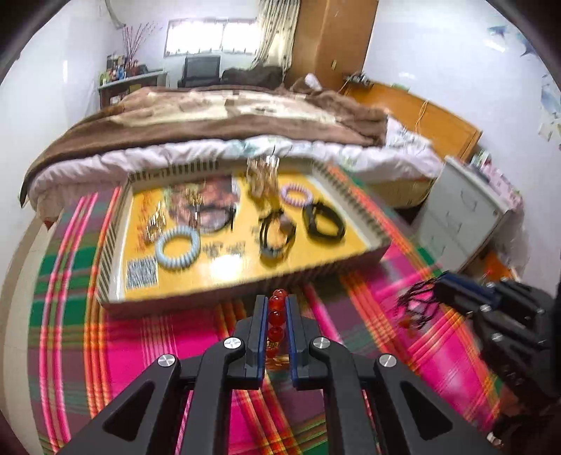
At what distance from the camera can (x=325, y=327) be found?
19.3cm

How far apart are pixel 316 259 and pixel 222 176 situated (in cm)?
21.0

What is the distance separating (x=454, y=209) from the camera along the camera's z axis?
0.750 metres

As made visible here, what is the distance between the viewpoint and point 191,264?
213 millimetres

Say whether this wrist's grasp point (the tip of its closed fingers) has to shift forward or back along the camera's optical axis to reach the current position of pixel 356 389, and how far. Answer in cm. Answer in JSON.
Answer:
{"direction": "back", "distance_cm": 7.7}

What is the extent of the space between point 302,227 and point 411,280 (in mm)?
169

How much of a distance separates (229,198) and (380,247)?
21.2cm

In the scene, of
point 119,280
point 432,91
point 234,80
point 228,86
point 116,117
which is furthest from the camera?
point 234,80

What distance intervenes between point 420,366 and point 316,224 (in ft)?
0.696

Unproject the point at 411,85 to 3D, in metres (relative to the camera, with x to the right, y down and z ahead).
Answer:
(1.058, -1.272, 1.107)

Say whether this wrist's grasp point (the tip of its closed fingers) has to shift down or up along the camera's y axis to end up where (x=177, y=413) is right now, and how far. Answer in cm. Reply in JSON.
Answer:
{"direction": "down", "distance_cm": 2.4}

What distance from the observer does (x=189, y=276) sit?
0.666 feet

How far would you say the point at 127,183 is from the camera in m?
0.252

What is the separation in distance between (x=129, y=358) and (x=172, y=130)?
0.704m

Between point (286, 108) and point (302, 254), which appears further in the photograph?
point (286, 108)

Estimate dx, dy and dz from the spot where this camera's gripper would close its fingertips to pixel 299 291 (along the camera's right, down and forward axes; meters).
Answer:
(0.023, 0.013, 0.088)

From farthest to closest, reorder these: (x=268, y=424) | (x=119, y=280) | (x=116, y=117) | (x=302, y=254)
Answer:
(x=116, y=117)
(x=302, y=254)
(x=119, y=280)
(x=268, y=424)

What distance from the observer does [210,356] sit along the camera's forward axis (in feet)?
0.230

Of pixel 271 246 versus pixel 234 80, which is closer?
pixel 271 246

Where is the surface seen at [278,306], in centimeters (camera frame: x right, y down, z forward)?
(0.0, 3.5, 11.9)

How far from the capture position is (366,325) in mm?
199

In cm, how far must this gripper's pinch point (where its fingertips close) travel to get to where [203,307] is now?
9.2

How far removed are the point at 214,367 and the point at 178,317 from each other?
0.433 ft

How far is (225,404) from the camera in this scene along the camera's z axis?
52 millimetres

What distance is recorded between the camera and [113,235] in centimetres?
19.2

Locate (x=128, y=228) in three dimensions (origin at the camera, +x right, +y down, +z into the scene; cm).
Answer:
(-19.6, -2.2, 23.2)

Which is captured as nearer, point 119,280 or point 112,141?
point 119,280
